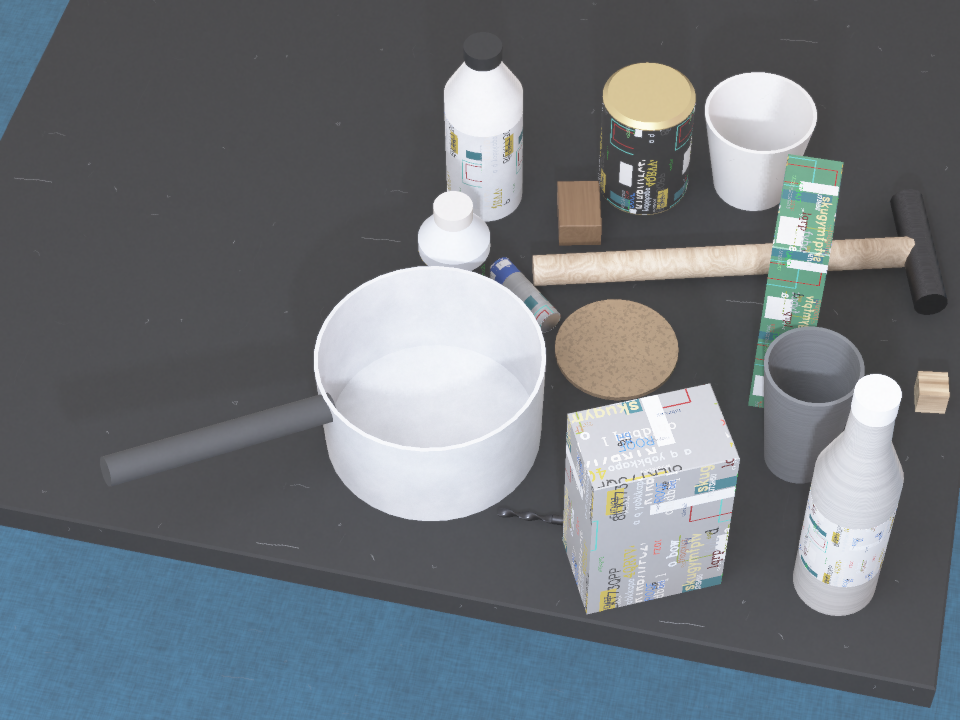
Depth estimate for the box located at column 648, row 497, please. Reply in plain English.
Answer:
1.44 m, roughly.
How far is the point at column 575, row 707 located from the box located at column 648, row 497? Reply in plain English.
Answer:
Roughly 1.05 m in a straight line.
whats closer to the camera the hammer located at column 756, row 259 or the point at column 25, row 554
Reply in plain English.
Answer:
The hammer located at column 756, row 259 is closer.
Of the two, the can located at column 646, row 138 and the point at column 575, row 707, which one is farther back? Reply in plain English.
Answer:
The point at column 575, row 707 is more distant.
Find the distance between the bottle located at column 485, row 129 and the camera. Reply in plain English.
Answer:
It's roughly 1.69 m from the lens.
So how far away from us is the point at column 79, row 340 in this picture? Reply in plain English.
Answer:
Estimated at 1.70 m.
Let me know the depth of the point at column 300, row 403. Reply in plain English.
Answer:
1.54 m or so.
Say how far the bottle located at column 485, row 129 is from the can located at column 646, row 138. Reply in plain English.
Answer:
approx 0.13 m
